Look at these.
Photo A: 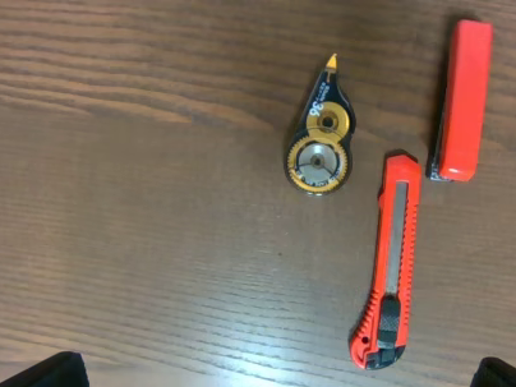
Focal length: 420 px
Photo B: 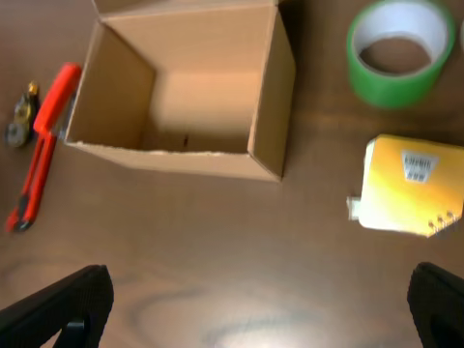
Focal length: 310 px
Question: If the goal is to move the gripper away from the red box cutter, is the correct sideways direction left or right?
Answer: Right.

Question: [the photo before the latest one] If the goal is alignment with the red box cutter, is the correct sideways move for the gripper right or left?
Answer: Right.

